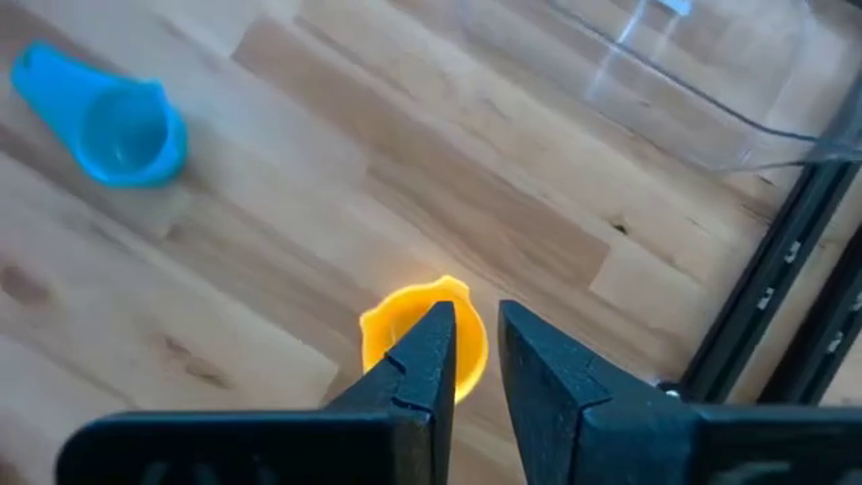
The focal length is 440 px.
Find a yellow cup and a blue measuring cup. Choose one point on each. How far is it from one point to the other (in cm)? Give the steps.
Yellow cup: at (391, 318), depth ≈ 26.1 cm
Blue measuring cup: at (109, 113), depth ≈ 26.3 cm
Offset in the image plane ≈ 21.2 cm
Depth offset = 26.3 − 26.1 = 0.2 cm
Straight-line distance = √(offset in the image plane² + depth offset²) = √(21.2² + 0.2²) = 21.2 cm
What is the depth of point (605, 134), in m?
0.30
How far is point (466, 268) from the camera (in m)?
0.29
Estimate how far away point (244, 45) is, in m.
0.29
